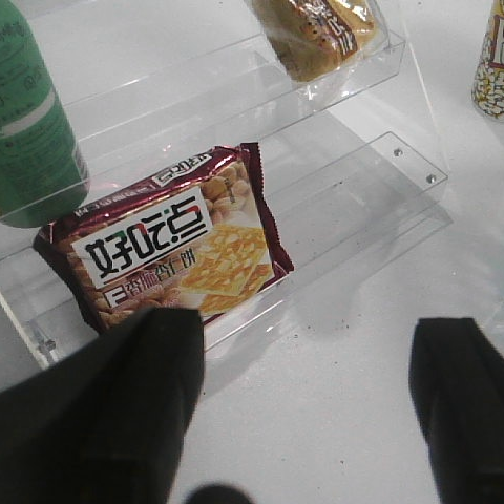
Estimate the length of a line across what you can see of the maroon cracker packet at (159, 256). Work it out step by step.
Actual span ≈ 13.3 cm
Edge pixels: (75, 296), (266, 207)
Span in the image = sqrt((266 - 75)^2 + (296 - 207)^2) = 211 px
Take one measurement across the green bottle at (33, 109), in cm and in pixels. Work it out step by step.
Actual span ≈ 10.7 cm
Edge pixels: (33, 37), (33, 226)
Span in the image = 226 - 37 = 189 px
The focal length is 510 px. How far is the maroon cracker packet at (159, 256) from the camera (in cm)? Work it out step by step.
Depth = focal length * actual span / span in the image = 510 * 13.3 / 211 = 32.1 cm
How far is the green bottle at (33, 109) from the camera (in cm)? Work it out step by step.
Depth = focal length * actual span / span in the image = 510 * 10.7 / 189 = 28.9 cm
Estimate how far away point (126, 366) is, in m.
0.092
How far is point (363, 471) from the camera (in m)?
0.337
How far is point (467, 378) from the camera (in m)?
0.090
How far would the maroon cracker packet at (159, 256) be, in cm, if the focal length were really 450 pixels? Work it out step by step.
Depth = focal length * actual span / span in the image = 450 * 13.3 / 211 = 28.4 cm
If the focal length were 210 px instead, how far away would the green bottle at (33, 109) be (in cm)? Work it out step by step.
Depth = focal length * actual span / span in the image = 210 * 10.7 / 189 = 11.9 cm
